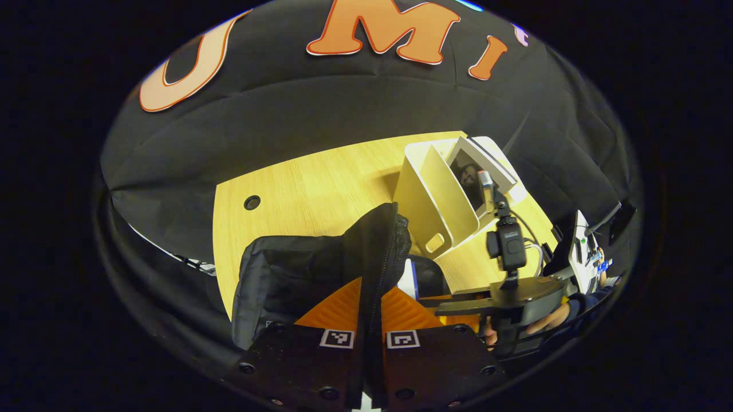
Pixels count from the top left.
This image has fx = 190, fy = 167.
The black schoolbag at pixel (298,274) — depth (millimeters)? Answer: 296
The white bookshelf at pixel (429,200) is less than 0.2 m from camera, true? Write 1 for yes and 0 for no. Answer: 0
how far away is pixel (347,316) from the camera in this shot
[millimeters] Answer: 88
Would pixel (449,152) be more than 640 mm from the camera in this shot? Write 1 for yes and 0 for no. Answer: 0
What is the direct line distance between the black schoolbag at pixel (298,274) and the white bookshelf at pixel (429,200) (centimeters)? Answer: 29.2
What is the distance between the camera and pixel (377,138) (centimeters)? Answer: 61.7
